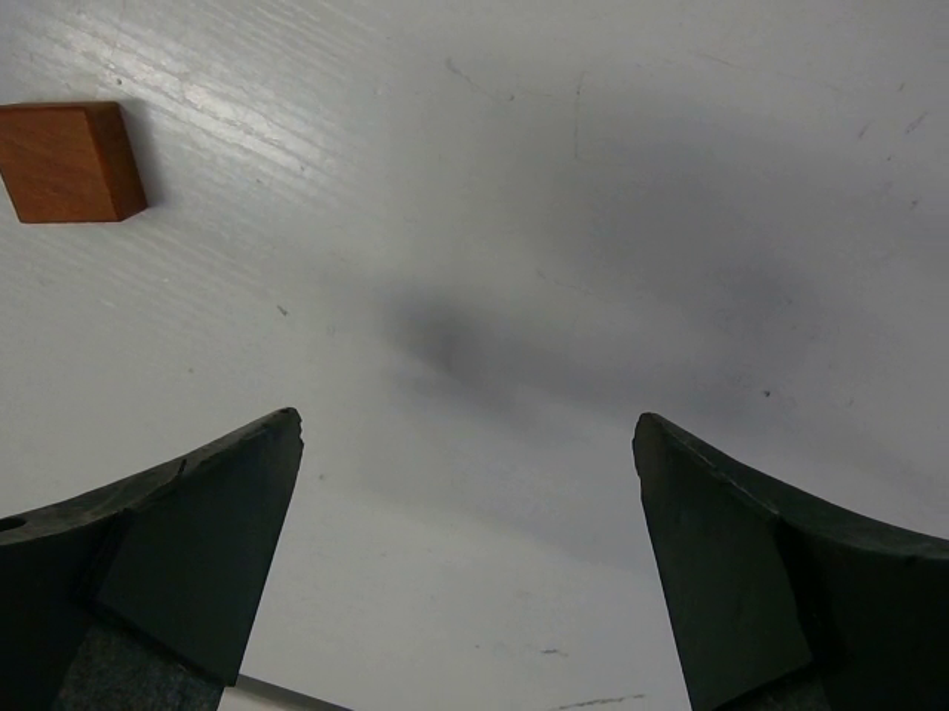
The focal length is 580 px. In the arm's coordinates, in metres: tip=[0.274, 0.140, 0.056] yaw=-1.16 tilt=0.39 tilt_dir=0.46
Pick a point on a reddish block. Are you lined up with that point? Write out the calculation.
Reddish block: at (70, 160)
Where the gripper would land: (474, 342)
Error right in the picture ≈ -0.106 m
Error up in the picture ≈ 0.060 m
Picture right, in the arm's axes = (cos(yaw), sin(yaw)) = (cos(-1.16), sin(-1.16)) = (0.399, -0.917)
Picture up, in the arm's axes = (-sin(yaw), cos(yaw)) = (0.917, 0.399)
Move = error right * picture right + error up * picture up = -0.106 * (0.399, -0.917) + 0.060 * (0.917, 0.399) = (0.013, 0.121) m
Target = tip + move = (0.274, 0.140) + (0.013, 0.121) = (0.287, 0.261) m
Length of the move = sqrt(0.013^2 + 0.121^2) = 0.122 m
Lined up (within 0.02 m)? 0.122 >= 0.02, so no
